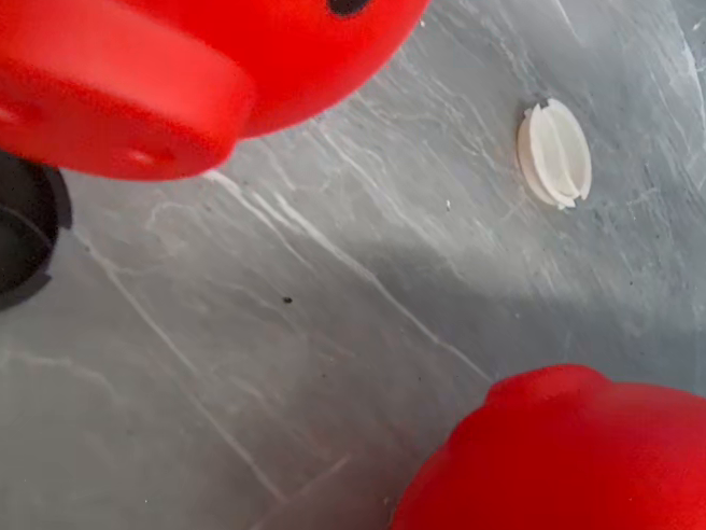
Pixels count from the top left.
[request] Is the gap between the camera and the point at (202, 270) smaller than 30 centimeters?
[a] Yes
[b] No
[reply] [a]
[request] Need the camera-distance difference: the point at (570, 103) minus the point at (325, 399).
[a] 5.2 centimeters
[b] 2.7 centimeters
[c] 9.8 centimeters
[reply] [c]
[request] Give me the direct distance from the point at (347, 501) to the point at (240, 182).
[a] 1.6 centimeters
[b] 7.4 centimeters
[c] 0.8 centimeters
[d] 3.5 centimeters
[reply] [b]
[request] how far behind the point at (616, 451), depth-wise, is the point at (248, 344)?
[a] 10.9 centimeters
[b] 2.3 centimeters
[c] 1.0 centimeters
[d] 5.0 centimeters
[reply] [d]
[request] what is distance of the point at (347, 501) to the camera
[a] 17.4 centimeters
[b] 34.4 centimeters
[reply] [a]
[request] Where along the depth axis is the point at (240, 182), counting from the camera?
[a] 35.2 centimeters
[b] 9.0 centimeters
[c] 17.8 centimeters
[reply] [c]
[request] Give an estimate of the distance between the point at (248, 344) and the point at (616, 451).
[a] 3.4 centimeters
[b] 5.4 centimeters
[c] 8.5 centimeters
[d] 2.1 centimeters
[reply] [c]
